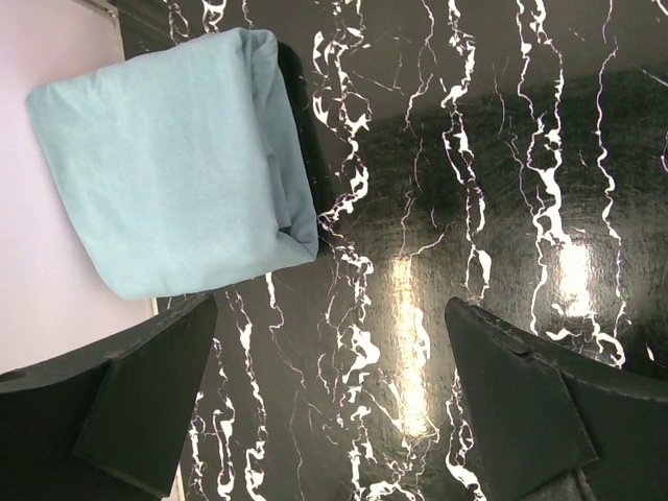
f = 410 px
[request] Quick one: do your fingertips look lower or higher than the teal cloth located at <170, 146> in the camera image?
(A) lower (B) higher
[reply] A
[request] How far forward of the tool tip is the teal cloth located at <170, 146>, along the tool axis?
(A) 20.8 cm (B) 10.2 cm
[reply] A
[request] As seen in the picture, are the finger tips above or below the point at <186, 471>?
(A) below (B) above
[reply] B
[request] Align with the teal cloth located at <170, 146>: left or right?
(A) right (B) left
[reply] B
